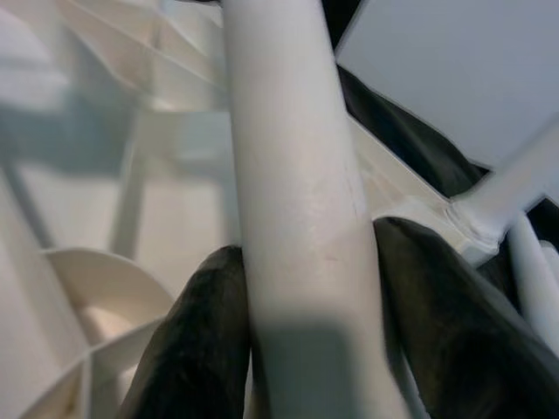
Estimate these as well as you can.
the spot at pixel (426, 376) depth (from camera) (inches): 2.5
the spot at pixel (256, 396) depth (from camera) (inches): 3.0
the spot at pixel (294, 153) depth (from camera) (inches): 3.4
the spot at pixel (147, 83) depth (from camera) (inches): 10.2
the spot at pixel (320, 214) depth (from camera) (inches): 3.2
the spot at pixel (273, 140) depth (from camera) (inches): 3.5
